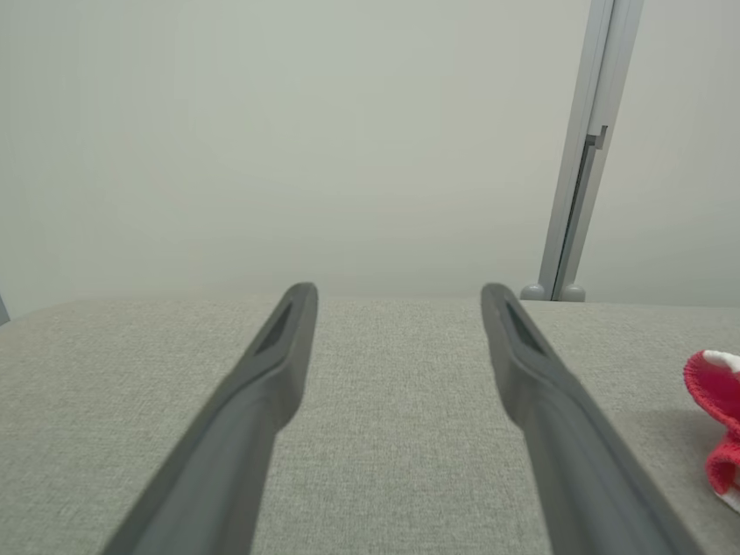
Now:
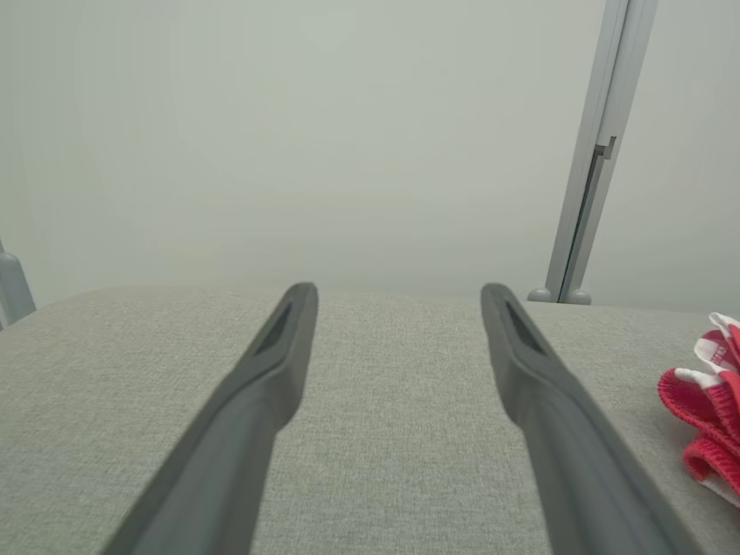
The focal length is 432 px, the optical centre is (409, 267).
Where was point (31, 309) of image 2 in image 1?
[3, 321]
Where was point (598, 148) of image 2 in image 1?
[589, 138]
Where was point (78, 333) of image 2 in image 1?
[39, 352]
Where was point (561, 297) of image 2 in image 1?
[555, 293]
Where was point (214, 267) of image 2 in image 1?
[194, 273]
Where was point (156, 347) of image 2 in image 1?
[121, 365]
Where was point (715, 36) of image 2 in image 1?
[706, 20]
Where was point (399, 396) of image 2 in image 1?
[386, 412]
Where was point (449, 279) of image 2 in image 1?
[439, 278]
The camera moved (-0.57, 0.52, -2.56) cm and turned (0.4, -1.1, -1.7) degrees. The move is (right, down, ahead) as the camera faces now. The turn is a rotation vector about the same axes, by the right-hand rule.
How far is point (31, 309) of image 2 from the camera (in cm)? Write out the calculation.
Same point in image 1: (3, 321)
Lens distortion: too large to triangulate
Depth by eye ≈ 85.8 cm
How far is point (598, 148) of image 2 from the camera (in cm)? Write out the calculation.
Same point in image 1: (589, 138)
Lens distortion: small
Corrected for the turn = (589, 138) rotated by (-0.4, 1.1, 1.7) degrees = (602, 146)
Shift in x = 602 - 598 = 4 px, too small to triangulate
Depth by eye ≈ 68.3 cm
